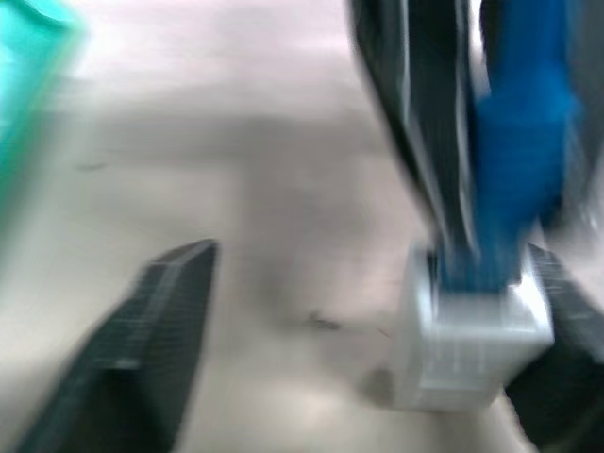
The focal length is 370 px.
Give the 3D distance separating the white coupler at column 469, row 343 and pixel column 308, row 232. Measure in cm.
around 5.8 centimetres
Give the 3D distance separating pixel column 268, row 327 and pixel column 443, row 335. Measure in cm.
around 4.4 centimetres
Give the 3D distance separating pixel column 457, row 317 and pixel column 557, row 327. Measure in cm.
around 1.7 centimetres
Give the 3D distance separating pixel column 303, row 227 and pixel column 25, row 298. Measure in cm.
around 7.6 centimetres
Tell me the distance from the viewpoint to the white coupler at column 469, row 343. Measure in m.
around 0.061 metres
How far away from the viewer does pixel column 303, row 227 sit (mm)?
around 111 millimetres
